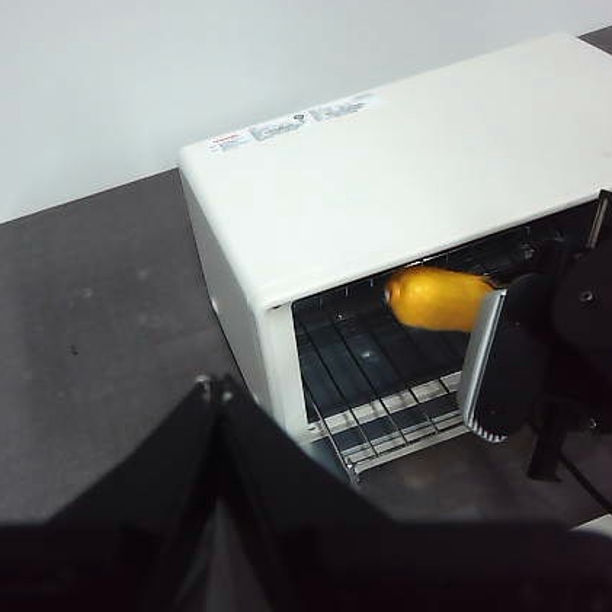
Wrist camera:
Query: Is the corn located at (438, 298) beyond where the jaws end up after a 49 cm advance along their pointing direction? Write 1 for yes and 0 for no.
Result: 0
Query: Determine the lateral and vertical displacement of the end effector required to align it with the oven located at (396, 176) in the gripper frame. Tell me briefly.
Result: Go 12.1 cm right and 3.1 cm down.
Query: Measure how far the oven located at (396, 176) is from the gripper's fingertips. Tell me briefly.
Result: 36.4 cm in a straight line.
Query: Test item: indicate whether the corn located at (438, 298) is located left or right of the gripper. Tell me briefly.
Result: The answer is right.
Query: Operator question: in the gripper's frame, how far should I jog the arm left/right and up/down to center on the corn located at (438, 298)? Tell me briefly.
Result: You'd move 12.8 cm right and 8.4 cm down.
